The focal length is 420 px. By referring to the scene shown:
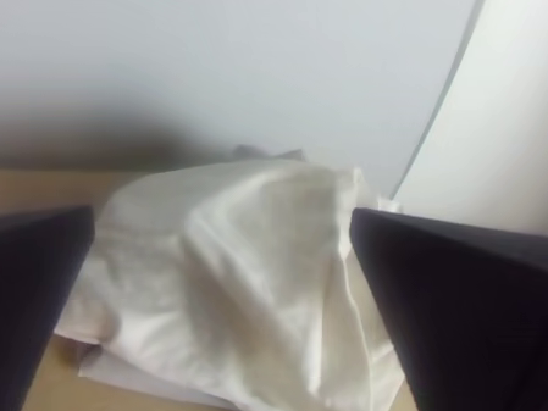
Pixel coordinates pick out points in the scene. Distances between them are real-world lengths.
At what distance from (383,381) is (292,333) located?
9.5 centimetres

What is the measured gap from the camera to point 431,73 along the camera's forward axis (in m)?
0.690

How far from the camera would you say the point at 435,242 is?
78 millimetres

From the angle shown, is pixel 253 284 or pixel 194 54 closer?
pixel 253 284

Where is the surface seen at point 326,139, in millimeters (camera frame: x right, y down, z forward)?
(92, -113, 724)

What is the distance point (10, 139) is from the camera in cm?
53.1

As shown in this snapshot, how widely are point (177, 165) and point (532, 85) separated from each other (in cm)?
80.4

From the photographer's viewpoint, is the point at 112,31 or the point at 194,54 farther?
the point at 194,54

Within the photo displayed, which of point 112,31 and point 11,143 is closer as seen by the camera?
point 112,31

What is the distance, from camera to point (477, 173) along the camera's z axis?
98.5 cm

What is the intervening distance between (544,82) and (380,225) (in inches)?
39.41

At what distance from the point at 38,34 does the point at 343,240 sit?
0.442m

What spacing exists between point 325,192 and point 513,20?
63.1cm

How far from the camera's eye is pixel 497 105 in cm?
82.0

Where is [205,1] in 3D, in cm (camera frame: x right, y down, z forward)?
(-8.4, -25.6, 47.9)

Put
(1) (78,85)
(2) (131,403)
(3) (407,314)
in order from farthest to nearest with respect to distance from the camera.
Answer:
(1) (78,85) → (2) (131,403) → (3) (407,314)

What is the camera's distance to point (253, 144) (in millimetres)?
679

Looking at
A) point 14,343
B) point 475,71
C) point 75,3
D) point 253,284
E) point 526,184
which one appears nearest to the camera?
point 14,343

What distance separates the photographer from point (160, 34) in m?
0.494

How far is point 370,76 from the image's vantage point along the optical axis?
0.650 meters

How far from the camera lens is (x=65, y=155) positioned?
1.914 ft

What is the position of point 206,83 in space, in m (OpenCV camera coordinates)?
(-0.094, -0.172, 0.570)

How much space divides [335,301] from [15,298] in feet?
0.665
